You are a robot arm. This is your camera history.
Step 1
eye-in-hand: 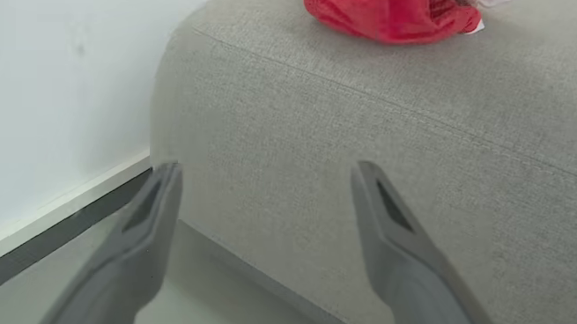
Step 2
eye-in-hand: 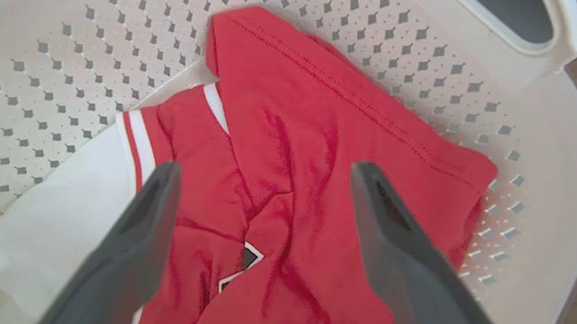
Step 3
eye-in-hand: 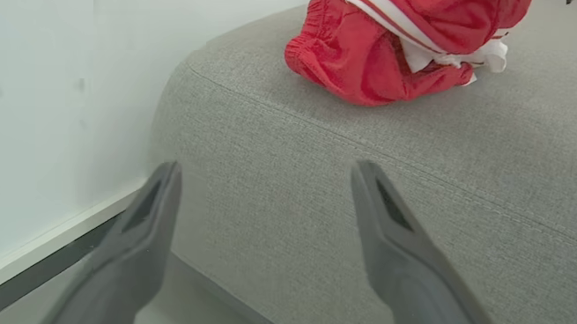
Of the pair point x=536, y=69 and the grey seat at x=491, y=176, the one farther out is point x=536, y=69.
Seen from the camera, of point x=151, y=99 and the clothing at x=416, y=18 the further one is point x=151, y=99.
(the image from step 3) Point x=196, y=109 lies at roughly 40.0 centimeters from the camera.
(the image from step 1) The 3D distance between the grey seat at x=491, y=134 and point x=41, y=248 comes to 52.4 centimeters.
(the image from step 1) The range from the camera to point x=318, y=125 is 34.6 centimeters.
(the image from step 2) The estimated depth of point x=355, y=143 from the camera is 23.5 centimeters.
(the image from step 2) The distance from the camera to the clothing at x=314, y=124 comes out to 24.5 centimeters.
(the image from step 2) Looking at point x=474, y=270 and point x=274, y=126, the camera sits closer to point x=474, y=270.
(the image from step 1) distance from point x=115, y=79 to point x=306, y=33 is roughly 28.6 centimeters
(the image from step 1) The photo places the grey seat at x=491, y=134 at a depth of 30.5 centimeters.
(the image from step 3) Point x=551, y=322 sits 29.1 centimeters from the camera.
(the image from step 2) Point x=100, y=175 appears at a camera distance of 26.4 centimeters.
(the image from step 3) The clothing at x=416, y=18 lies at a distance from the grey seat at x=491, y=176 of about 12.7 centimeters.
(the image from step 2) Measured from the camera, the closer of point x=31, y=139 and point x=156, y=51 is point x=31, y=139.
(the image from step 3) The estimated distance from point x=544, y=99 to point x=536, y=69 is 6.4 centimeters.
